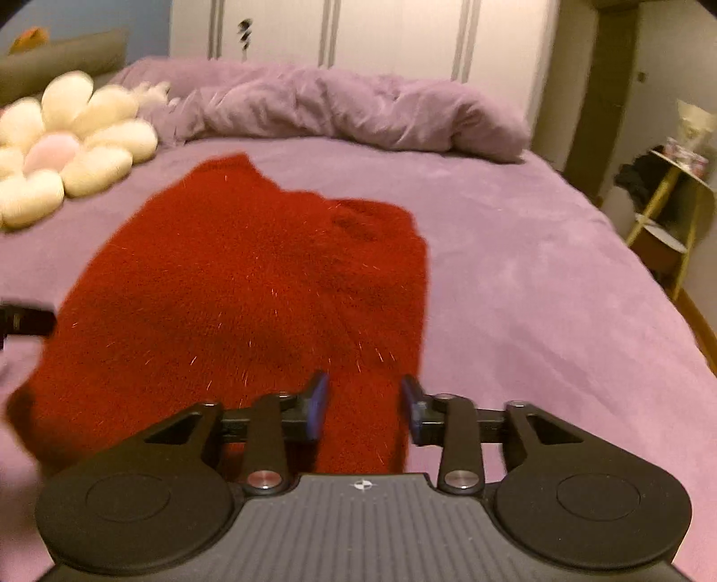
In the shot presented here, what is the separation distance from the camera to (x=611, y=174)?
6.968 ft

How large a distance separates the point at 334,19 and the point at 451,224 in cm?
189.6

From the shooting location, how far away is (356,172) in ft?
1.79

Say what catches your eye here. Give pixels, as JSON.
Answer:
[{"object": "yellow shelf stand", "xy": [658, 198]}]

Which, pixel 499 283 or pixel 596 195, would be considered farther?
pixel 596 195

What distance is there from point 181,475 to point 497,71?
7.027ft

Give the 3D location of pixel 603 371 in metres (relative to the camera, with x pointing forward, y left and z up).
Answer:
(0.223, -0.201, -0.058)

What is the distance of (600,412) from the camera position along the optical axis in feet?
0.62

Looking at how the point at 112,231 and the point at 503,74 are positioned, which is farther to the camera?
the point at 503,74

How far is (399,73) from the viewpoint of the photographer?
1614 millimetres

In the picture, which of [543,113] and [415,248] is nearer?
[415,248]

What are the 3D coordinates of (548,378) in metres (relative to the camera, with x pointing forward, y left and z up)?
(0.218, -0.138, -0.057)

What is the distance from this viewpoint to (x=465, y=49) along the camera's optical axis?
4.711 feet

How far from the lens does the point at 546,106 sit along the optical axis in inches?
106.18

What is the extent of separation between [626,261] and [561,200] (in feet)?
0.72

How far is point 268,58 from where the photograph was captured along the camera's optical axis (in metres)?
1.62

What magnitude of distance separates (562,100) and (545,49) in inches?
70.65

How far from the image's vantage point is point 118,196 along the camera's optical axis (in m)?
0.45
